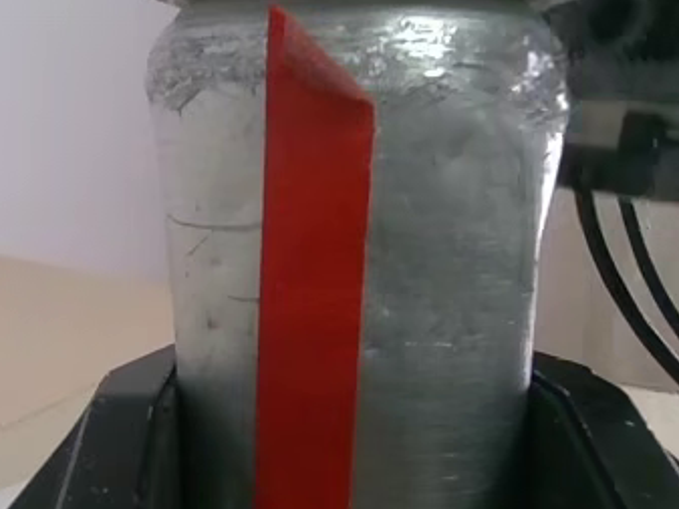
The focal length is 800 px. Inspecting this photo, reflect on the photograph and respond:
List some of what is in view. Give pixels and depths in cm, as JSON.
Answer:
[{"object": "jar", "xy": [363, 447], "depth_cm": 7.3}]

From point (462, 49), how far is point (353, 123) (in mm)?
12

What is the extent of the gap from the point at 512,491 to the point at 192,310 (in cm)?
3.9

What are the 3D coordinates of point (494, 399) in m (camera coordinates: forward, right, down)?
(0.078, 0.015, 0.014)

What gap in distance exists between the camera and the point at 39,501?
6.4 centimetres

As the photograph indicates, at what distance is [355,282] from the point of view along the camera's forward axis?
2.76 inches

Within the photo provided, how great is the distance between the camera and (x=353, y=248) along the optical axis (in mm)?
69

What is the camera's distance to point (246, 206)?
0.072 m

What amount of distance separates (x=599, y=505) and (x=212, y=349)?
38mm

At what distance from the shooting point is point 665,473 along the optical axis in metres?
0.070

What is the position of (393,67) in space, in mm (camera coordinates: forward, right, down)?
(69, 5, -16)

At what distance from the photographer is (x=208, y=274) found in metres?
0.075

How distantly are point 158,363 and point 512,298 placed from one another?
0.038m

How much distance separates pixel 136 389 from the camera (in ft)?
0.258

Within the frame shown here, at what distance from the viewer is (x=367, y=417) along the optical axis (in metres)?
0.073
